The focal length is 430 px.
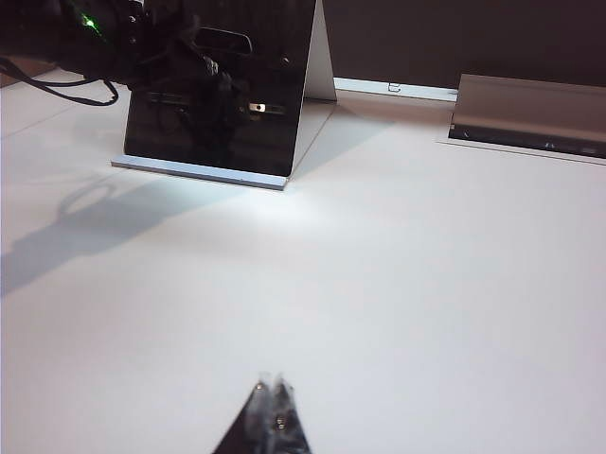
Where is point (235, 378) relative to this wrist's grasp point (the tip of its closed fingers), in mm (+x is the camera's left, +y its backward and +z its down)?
(34, -157, 53)

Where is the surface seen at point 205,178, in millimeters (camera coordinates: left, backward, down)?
(108, -453, -50)

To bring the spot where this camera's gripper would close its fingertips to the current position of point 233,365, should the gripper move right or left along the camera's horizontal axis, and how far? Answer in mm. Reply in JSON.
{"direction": "left", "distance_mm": 36}

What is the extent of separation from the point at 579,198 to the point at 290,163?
291mm

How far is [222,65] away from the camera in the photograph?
46.8 cm

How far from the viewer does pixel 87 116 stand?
0.590m

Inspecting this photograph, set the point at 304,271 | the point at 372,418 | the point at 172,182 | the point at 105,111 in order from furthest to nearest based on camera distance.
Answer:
1. the point at 105,111
2. the point at 172,182
3. the point at 304,271
4. the point at 372,418

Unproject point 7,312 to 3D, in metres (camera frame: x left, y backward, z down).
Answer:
(0.204, -0.293, 0.059)

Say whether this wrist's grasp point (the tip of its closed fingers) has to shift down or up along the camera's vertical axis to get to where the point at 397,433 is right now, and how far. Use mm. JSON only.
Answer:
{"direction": "down", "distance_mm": 72}

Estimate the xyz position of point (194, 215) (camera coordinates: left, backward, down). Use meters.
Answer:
(0.104, -0.395, -0.010)

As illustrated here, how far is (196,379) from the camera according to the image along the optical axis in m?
0.251

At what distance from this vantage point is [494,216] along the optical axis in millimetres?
401

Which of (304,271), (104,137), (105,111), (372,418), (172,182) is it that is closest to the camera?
(372,418)

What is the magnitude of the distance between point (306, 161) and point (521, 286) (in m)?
0.261

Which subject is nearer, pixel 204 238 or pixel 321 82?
pixel 204 238

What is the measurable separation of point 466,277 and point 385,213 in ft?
0.334

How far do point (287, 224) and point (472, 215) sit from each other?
17.2 cm

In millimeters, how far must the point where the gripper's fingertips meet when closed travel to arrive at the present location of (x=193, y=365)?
181

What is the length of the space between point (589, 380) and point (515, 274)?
3.75 inches

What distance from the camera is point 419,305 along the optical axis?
304mm

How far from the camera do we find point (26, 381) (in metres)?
0.249

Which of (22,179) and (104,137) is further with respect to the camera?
(104,137)

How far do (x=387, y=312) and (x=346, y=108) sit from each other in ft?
1.356

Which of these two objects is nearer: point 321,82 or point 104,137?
point 104,137

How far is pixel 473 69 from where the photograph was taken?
618mm

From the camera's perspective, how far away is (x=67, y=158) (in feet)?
1.599

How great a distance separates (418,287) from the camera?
1.048 ft
